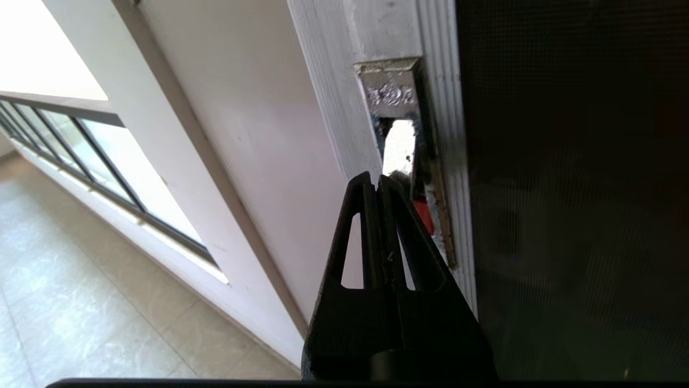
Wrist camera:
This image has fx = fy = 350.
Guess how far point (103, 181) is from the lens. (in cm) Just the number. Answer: 239.0
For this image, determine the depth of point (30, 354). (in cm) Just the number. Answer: 213.7
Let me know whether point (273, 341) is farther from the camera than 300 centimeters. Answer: No
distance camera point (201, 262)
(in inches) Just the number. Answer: 62.8
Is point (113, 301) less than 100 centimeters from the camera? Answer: No
